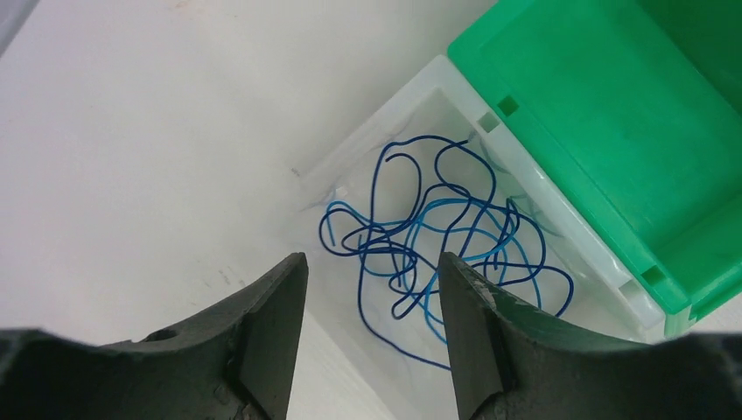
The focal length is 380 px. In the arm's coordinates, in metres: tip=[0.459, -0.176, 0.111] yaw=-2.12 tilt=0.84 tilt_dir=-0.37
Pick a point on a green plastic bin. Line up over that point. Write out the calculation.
Green plastic bin: at (606, 76)
Spot straight below the gripper: (401, 232)
Error right in the image ≈ 0.118 m
Error up in the image ≈ 0.090 m
Image right, in the arm's axes = (cos(yaw), sin(yaw)) = (cos(-2.12), sin(-2.12)) = (-0.522, -0.853)
Image up, in the arm's axes = (-sin(yaw), cos(yaw)) = (0.853, -0.522)
Move = error right × image right + error up × image up = 0.118 × (-0.522, -0.853) + 0.090 × (0.853, -0.522) = (0.015, -0.148) m
New position = tip + move = (0.459, -0.176) + (0.015, -0.148) = (0.474, -0.324) m
Length of the move = √(0.015² + (-0.148)²) = 0.149 m
Lined up before the move (within 0.02 m)? 0.149 ≥ 0.02, so no
